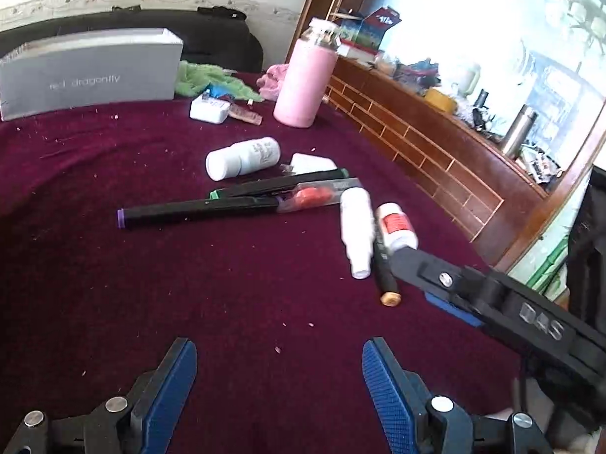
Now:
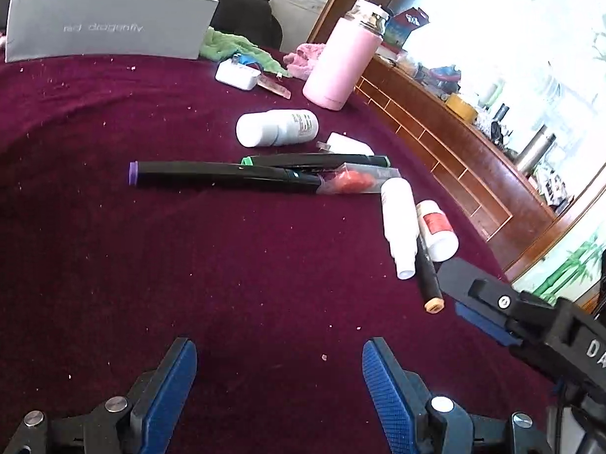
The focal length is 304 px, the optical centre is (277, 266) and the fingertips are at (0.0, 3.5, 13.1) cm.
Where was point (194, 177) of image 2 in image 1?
[171, 215]
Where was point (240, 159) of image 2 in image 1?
[209, 193]
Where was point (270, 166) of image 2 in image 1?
[233, 196]
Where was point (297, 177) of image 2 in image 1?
[257, 202]
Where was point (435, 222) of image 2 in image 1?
[393, 223]
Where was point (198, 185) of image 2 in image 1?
[176, 221]
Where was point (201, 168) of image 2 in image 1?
[176, 207]
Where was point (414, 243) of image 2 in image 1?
[369, 245]
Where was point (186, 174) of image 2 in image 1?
[163, 213]
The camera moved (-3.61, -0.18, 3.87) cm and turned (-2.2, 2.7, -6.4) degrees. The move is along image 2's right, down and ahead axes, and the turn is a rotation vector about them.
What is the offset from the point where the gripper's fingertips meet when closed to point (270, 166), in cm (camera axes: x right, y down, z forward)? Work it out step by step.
In image 1: (233, 196)
Lens distortion: small
Corrected for the turn = (233, 196) rotated by (2.2, -2.7, 6.4) degrees = (227, 178)
Parallax in x = 227 - 270 = -43 px
Pixels from centre = 227 - 277 = -50 px
Depth = (focal length * move right - pixels from centre * move ahead) / parallax = (304 * (-3.61) - (-50) * 3.87) / (-43) = (-1097.44 - (-193.5)) / (-43) = -903.94 / (-43) = 21.0 cm
Right of the camera ~ -0.5 cm
Down from the camera ~ -7.3 cm
From the fingertips = (right, down, depth) - fingertips = (-0.5, -7.3, 21.0) - (0.0, 3.5, 13.1) = (-0.5, -10.8, 7.9) cm
Would the fingertips close on that exact spot? no
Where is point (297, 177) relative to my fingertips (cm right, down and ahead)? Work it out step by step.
In image 1: (257, 202)
Lens distortion: small
Corrected for the turn = (257, 202) rotated by (2.2, -2.7, 6.4) degrees = (250, 187)
Parallax in x = 250 - 297 = -47 px
Pixels from centre = 250 - 277 = -27 px
Depth = (focal length * move right - pixels from centre * move ahead) / parallax = (304 * (-3.61) - (-27) * 3.87) / (-47) = (-1097.44 - (-104.49)) / (-47) = -992.95 / (-47) = 21.1 cm
Right of the camera ~ 1.5 cm
Down from the camera ~ -6.5 cm
From the fingertips = (right, down, depth) - fingertips = (1.5, -6.5, 21.1) - (0.0, 3.5, 13.1) = (1.5, -10.0, 8.0) cm
Would the fingertips close on that exact spot? no
